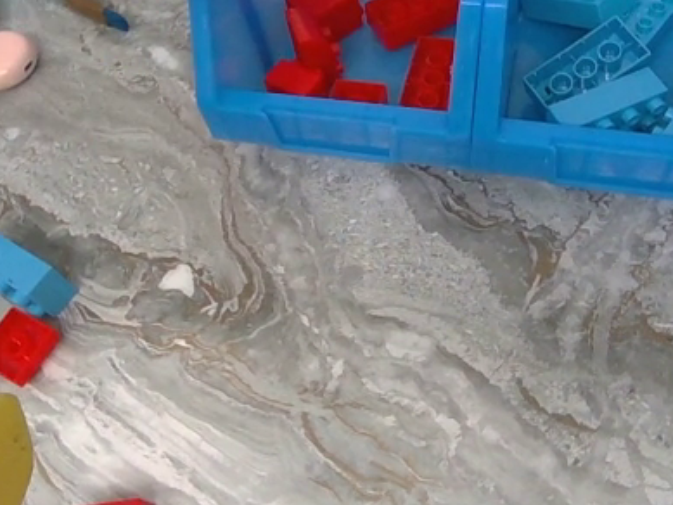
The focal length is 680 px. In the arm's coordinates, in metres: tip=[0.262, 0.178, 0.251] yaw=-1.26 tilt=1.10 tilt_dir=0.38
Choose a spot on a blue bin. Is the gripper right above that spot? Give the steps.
Blue bin: pixel (497, 142)
Where the gripper would land: below the picture
Gap right in the picture ≈ 0.048 m
Gap up in the picture ≈ 0.185 m
Picture right, in the arm's axes = (cos(yaw), sin(yaw)) = (cos(-1.26), sin(-1.26)) = (0.306, -0.952)
Picture up, in the arm's axes = (-sin(yaw), cos(yaw)) = (0.952, 0.306)
Move = gap right · picture right + gap up · picture up = 0.048 · (0.306, -0.952) + 0.185 · (0.952, 0.306) = (0.191, 0.011) m
Target = tip + move = (0.262, 0.178) + (0.191, 0.011) = (0.453, 0.189) m
Distance to move = √(0.191² + 0.011²) = 0.191 m
Lined up (within 0.02 m)? 0.191 ≥ 0.02, so no
